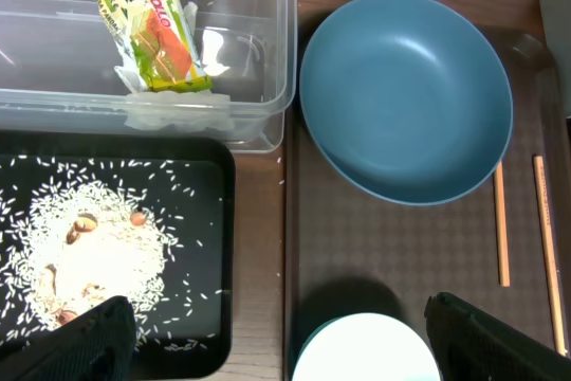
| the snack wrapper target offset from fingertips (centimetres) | left: 9.8, up: 7.3, forward: 20.9 |
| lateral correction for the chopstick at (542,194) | right |
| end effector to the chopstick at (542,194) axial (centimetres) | 24.7 |
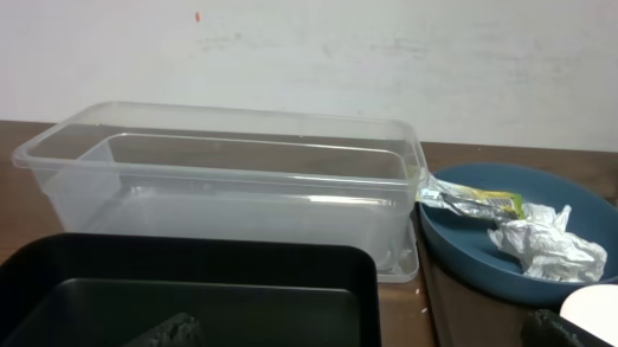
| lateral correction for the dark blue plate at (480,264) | right |
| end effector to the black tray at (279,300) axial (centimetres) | 17.4 |
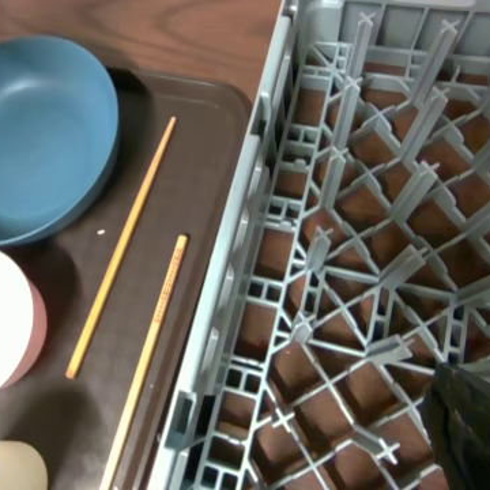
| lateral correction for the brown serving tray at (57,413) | left |
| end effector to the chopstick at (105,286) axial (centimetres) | 24.2 |
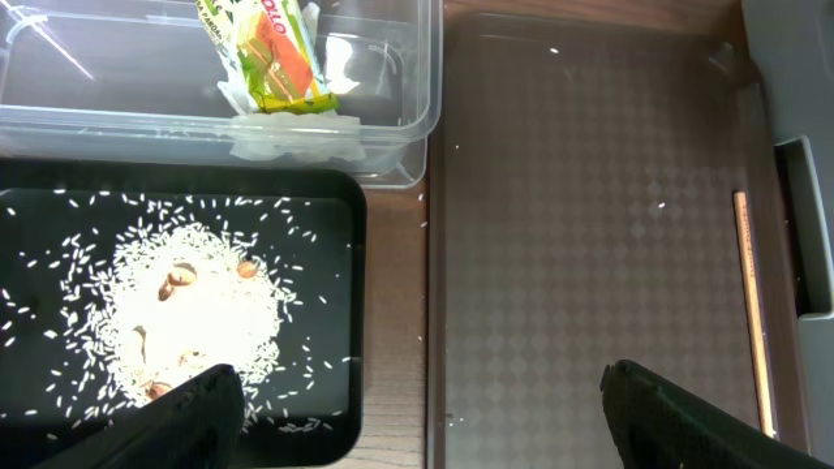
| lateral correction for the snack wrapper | left |
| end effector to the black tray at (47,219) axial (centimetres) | 19.6 |
